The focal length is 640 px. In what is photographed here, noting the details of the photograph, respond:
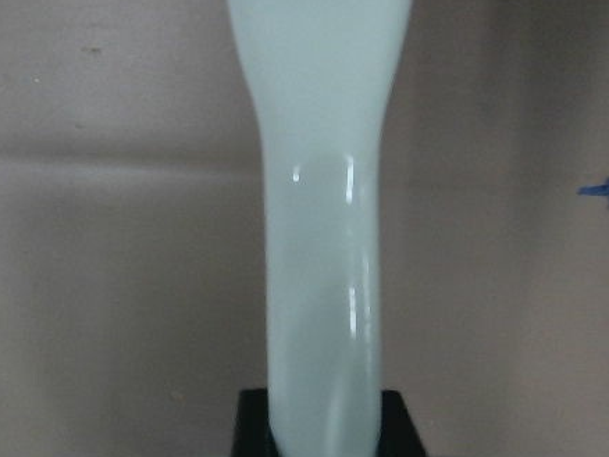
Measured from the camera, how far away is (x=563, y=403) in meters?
0.370

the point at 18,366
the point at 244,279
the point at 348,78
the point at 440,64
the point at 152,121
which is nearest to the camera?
the point at 348,78

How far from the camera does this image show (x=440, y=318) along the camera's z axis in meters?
0.355

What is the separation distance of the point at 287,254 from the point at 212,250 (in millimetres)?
217

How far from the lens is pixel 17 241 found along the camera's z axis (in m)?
0.357

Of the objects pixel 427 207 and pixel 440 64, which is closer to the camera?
pixel 440 64

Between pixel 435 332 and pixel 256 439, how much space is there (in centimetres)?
23.9

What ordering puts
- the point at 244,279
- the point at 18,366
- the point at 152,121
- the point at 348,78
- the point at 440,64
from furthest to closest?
the point at 18,366
the point at 244,279
the point at 152,121
the point at 440,64
the point at 348,78

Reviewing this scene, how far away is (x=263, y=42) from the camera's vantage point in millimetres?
133

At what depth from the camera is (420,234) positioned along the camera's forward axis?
0.337 metres

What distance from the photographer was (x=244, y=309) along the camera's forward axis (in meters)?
0.362

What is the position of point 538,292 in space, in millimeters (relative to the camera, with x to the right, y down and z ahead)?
(122, 33, 344)

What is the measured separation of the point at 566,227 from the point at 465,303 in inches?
2.55

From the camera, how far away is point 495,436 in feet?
1.254

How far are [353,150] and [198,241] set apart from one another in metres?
0.224

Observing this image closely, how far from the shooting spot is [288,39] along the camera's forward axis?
0.131m

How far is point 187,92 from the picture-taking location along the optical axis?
31.6 centimetres

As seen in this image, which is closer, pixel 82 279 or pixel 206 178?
pixel 206 178

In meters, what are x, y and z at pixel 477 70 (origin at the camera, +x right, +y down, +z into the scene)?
(0.081, -0.074, 0.301)

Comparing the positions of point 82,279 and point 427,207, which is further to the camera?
point 82,279

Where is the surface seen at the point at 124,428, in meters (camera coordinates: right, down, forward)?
(-0.112, 0.125, 0.404)

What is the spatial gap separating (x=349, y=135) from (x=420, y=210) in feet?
0.667

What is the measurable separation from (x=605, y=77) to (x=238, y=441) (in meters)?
0.252
